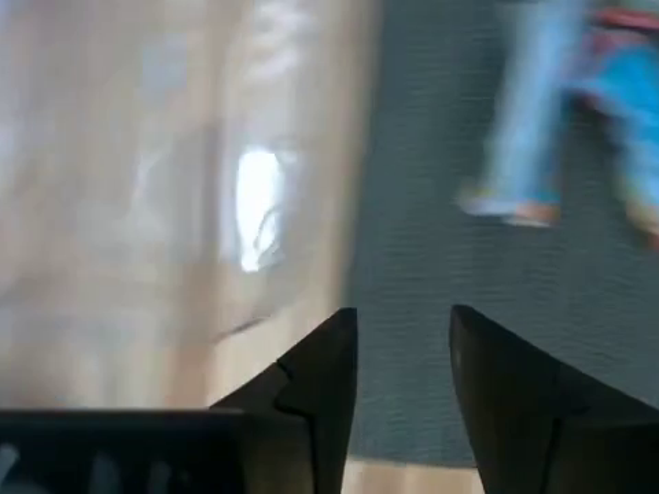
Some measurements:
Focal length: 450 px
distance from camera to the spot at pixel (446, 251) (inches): 11
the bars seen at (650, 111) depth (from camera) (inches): 9
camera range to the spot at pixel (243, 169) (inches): 11
